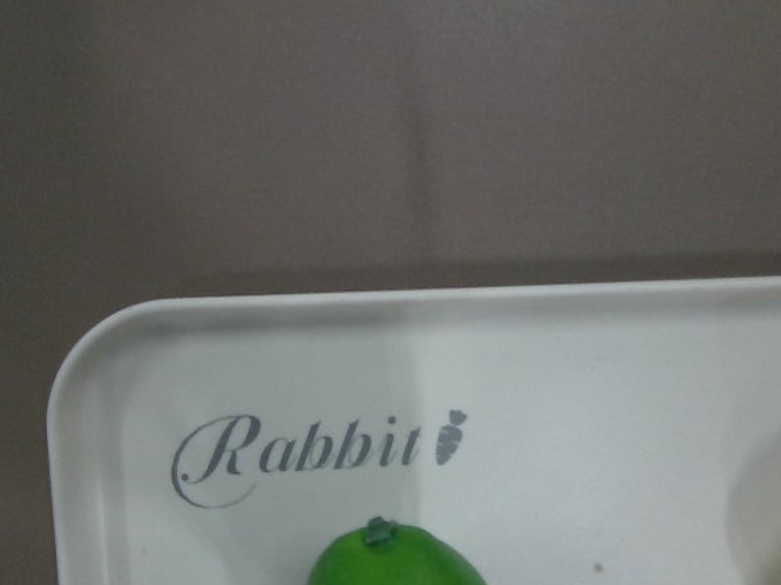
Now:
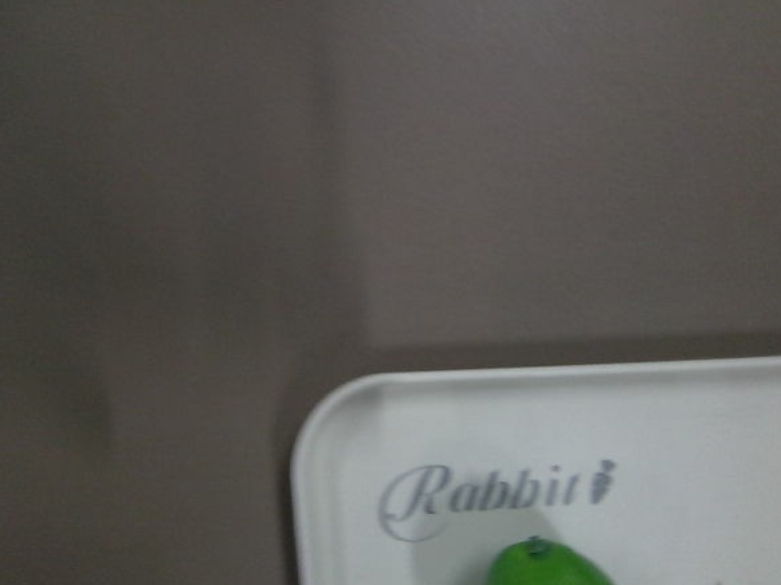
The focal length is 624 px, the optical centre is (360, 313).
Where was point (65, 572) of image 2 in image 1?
out of view
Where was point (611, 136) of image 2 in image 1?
out of view
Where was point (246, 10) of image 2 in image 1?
out of view
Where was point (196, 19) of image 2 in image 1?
out of view
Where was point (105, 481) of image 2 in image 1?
out of view
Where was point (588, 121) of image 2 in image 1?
out of view
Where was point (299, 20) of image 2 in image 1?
out of view
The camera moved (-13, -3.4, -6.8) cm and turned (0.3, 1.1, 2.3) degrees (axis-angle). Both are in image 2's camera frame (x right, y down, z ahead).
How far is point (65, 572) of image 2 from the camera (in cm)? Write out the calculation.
In image 1: out of view, so can't triangulate
Depth ≈ 23.7 cm
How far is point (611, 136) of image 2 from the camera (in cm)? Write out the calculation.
In image 1: out of view, so can't triangulate
Depth ≈ 24.4 cm
